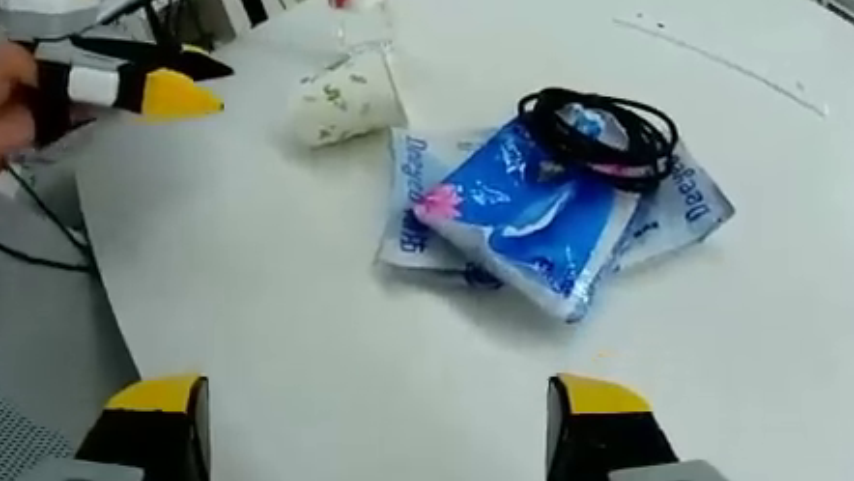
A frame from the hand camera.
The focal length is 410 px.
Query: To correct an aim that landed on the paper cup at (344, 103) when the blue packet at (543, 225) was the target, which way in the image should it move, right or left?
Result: right
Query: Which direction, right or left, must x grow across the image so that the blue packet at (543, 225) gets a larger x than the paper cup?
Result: right
